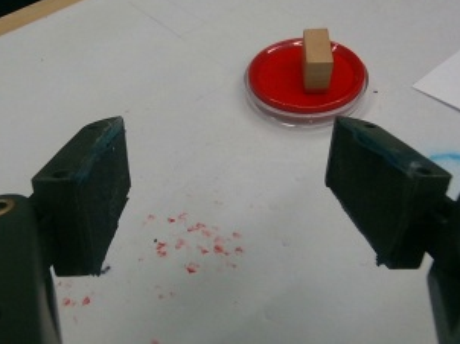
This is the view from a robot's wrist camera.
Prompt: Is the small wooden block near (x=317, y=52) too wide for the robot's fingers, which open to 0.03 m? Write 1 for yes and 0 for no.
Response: 0

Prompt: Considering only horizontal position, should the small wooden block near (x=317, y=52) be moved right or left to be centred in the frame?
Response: left

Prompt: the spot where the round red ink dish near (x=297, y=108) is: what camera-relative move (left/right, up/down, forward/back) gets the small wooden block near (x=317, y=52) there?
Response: left: 0.010 m; down: 0.033 m; forward: 0.006 m

